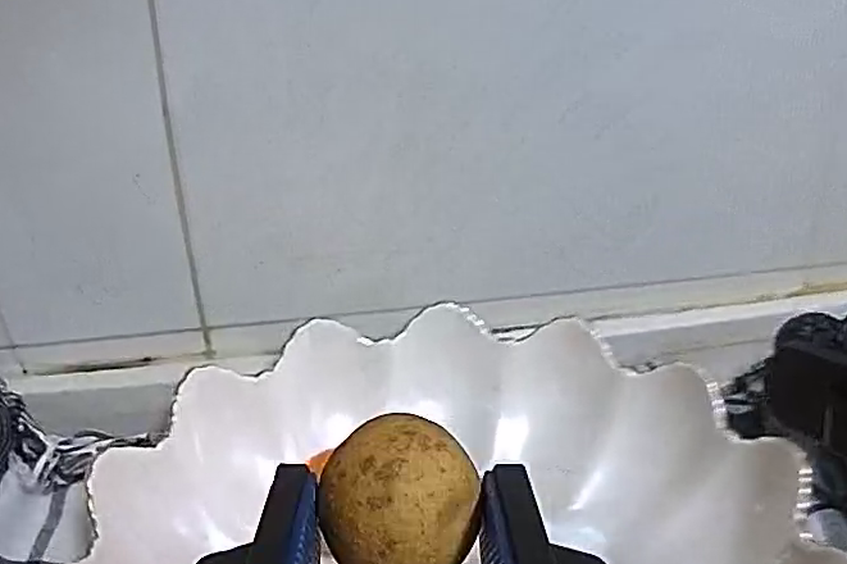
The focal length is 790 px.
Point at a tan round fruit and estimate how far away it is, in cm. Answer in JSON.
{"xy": [396, 481], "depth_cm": 10.8}
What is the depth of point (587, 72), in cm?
34.1
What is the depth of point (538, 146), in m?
0.357
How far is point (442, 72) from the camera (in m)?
0.333
